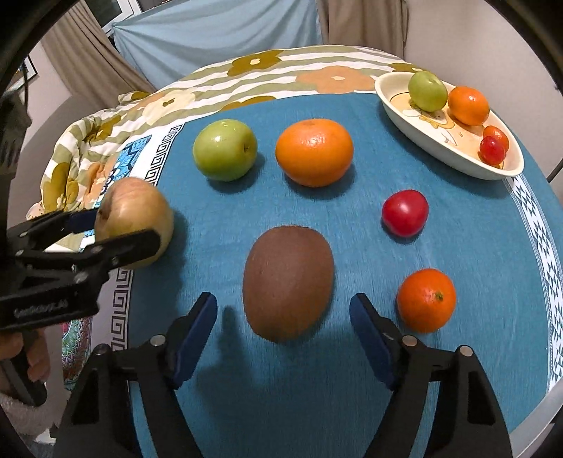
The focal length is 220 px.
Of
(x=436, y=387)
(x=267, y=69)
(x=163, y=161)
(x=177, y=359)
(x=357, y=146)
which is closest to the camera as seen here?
(x=177, y=359)

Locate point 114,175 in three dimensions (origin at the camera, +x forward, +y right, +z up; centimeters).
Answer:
(24.0, -25.2, 9.8)

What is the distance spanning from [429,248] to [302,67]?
888 mm

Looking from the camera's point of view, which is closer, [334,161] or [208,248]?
[334,161]

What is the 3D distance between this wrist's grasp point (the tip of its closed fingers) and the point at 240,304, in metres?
0.029

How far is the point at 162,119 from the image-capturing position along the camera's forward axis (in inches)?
26.35

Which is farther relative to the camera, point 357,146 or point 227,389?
point 357,146

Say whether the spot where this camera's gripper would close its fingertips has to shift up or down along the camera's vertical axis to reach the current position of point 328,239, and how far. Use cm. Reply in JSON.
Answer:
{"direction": "up", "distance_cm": 3.7}

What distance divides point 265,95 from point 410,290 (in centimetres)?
69.5

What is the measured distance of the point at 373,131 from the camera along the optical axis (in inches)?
7.31

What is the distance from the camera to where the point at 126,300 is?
148mm

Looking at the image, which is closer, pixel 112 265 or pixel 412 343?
pixel 412 343

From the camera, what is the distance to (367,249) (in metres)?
0.135

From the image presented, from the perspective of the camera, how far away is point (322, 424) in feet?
0.298

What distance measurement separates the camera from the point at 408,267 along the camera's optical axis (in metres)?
0.124

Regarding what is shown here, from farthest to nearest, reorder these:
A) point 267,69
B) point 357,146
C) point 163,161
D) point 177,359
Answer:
point 267,69 → point 163,161 → point 357,146 → point 177,359

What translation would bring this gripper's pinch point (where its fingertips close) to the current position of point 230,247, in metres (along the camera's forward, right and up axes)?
(0.024, -0.039, 0.031)

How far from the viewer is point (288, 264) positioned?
10.3 centimetres

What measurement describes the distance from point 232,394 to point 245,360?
0.085ft

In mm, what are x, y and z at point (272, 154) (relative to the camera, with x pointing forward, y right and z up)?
(190, -10, 80)

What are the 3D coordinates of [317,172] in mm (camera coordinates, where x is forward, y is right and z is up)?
(136, 23, 45)

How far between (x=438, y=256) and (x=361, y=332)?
8.5 cm

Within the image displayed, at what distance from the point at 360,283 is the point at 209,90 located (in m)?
0.961

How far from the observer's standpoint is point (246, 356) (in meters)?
0.118

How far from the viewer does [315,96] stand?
0.237 meters

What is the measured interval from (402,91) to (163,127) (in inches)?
30.90

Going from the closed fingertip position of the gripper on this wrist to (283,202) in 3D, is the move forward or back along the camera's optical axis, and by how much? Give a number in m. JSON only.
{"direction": "forward", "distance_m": 0.034}
